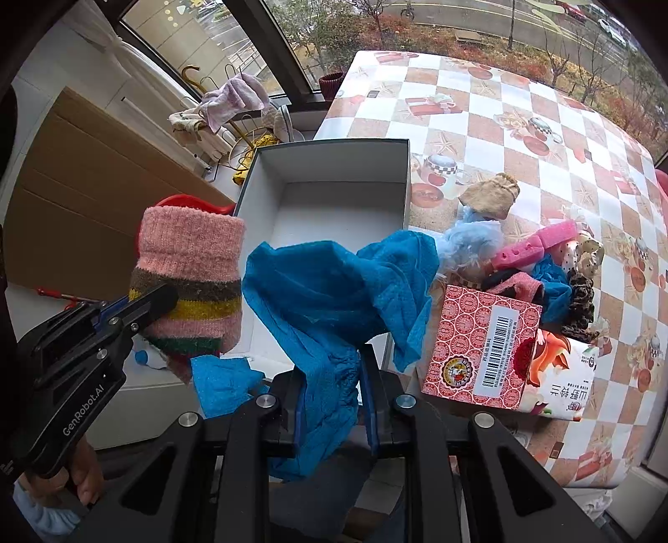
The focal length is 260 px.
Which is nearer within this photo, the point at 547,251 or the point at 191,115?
the point at 547,251

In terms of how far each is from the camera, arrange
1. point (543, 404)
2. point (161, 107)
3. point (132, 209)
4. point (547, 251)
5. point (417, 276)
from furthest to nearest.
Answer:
point (161, 107)
point (132, 209)
point (547, 251)
point (543, 404)
point (417, 276)

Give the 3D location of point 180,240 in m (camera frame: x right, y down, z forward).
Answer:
(-0.099, -0.028, 0.141)

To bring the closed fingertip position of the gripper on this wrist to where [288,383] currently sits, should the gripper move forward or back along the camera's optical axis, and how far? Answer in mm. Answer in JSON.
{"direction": "back", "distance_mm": 40}

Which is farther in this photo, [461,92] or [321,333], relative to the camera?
[461,92]

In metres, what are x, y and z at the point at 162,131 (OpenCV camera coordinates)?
(-0.831, -0.737, 0.855)

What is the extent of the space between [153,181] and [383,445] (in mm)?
938

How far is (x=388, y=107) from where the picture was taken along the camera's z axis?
374mm

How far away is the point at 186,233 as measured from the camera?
0.14 meters

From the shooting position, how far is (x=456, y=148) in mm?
330

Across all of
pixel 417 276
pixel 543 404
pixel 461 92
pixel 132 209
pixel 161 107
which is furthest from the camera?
pixel 161 107

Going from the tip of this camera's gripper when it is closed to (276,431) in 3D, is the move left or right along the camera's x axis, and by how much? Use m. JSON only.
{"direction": "left", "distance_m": 0.020}

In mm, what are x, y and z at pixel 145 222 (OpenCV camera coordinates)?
(-124, -41, 130)

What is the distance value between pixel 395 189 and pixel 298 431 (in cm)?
33.9

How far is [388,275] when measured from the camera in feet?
0.29

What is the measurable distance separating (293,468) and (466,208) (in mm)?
309

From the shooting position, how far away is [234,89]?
0.60 meters

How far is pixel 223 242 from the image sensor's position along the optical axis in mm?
163

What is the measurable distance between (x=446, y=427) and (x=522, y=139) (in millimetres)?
464

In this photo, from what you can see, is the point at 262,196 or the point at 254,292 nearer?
the point at 254,292

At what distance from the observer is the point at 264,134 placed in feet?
3.50

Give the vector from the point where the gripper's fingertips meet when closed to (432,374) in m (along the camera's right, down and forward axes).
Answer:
(0.063, 0.022, 0.028)

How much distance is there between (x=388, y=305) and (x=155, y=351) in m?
1.18

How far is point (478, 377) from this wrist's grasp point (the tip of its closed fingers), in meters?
0.10

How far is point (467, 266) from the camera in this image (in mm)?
261

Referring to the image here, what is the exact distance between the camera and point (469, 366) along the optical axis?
0.489 feet

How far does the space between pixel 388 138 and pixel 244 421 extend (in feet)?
0.97
